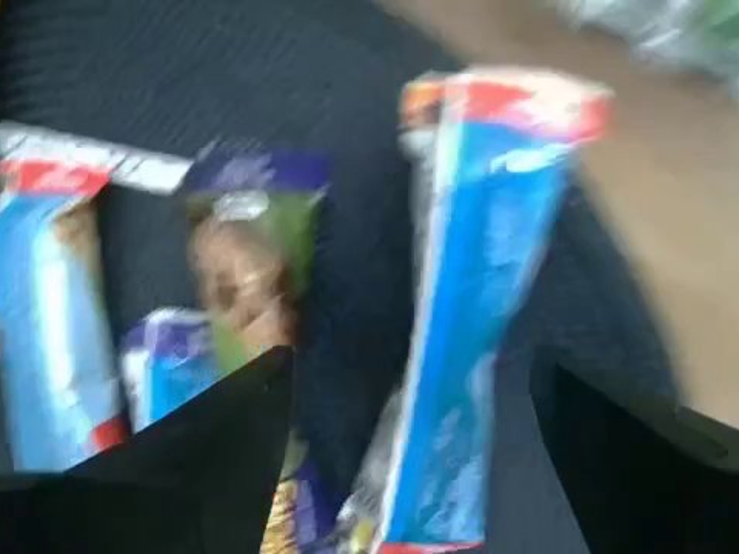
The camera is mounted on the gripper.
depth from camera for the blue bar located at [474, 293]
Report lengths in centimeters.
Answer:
around 10.9 cm
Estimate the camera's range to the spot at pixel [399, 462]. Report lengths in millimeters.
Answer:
around 124 mm
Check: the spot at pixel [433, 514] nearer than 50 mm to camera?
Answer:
no
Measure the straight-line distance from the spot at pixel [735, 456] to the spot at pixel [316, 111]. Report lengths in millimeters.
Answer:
around 120 mm
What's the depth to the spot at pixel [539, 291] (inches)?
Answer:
around 5.3 in
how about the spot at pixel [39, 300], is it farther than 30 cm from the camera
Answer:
no
